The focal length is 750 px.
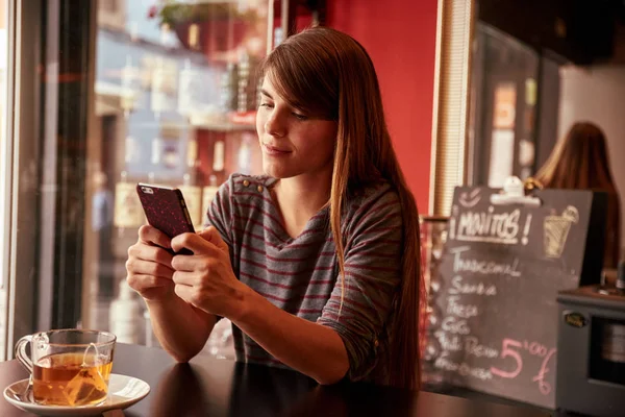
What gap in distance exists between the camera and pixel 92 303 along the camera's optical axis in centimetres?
298

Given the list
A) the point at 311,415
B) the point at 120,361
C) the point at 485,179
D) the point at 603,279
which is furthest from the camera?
the point at 485,179

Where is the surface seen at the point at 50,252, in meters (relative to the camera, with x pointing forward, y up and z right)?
(2.73, -0.16, -0.95)

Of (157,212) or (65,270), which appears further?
(65,270)

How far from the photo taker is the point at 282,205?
152cm

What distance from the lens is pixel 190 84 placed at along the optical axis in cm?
318

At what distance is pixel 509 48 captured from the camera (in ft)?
8.96

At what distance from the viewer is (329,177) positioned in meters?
1.48

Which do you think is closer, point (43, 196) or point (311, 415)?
point (311, 415)

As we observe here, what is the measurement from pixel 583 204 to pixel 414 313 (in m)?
1.05

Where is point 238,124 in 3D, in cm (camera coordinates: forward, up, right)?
(320, 36, -32)

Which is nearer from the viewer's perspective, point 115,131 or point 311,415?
point 311,415

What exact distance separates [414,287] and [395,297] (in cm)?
4

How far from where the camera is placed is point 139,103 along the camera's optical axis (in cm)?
316

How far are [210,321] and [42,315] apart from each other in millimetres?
1517

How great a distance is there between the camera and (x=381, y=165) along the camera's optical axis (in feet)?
4.82

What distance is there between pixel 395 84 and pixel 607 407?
1529 mm

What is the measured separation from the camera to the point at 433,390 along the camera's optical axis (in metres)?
2.52

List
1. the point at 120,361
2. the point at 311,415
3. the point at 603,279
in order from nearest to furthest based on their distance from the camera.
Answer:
the point at 311,415, the point at 120,361, the point at 603,279

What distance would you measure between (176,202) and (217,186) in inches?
88.4

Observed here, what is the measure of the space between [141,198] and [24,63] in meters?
1.80

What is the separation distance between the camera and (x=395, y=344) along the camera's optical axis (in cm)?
142

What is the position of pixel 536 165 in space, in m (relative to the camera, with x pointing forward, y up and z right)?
(2.60, 0.15, 0.78)
